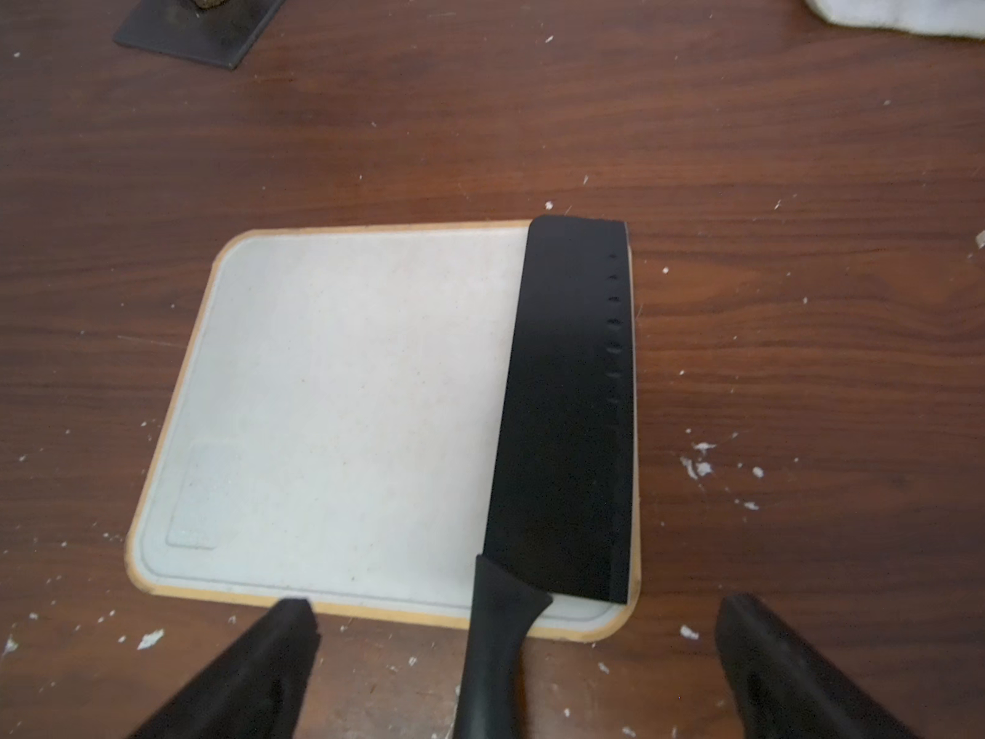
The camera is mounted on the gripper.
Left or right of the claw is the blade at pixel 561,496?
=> right
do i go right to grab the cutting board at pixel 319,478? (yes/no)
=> no
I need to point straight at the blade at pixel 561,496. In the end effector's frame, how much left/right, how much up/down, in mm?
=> right by 30 millimetres / down by 52 millimetres
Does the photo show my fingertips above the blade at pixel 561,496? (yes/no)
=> no
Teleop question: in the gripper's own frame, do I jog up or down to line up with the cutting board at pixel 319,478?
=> down
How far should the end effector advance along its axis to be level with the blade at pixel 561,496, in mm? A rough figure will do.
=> 91 millimetres
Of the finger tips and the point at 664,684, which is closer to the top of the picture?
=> the finger tips
